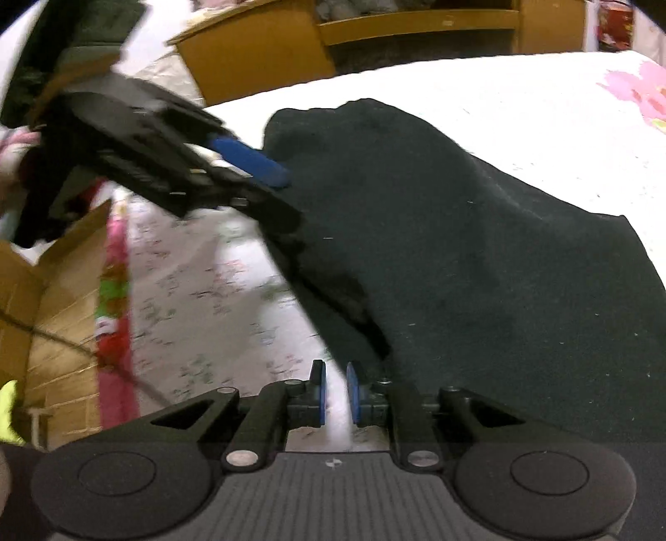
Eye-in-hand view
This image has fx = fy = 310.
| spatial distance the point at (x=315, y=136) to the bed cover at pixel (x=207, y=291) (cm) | 16.4 |
